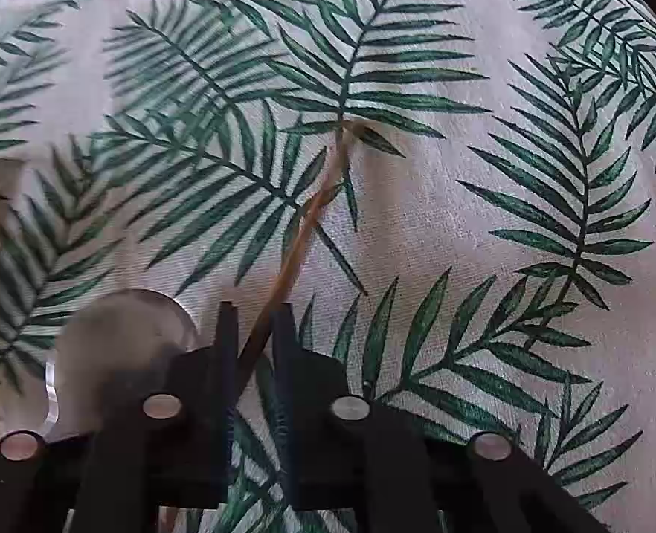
Along the camera's viewing axis, the spot at pixel (425, 65) is 17.5 centimetres out.
From the spot at pixel (187, 169) to the chopstick at (316, 218) it is 5.2 centimetres.
In camera coordinates, the chopstick at (316, 218) has a depth of 15.3 centimetres.
Relative to the camera, the spot at pixel (48, 81) sits at a depth of 18.3 centimetres.
The distance between the camera and the spot at pixel (415, 143) comes out to 16.2 centimetres.
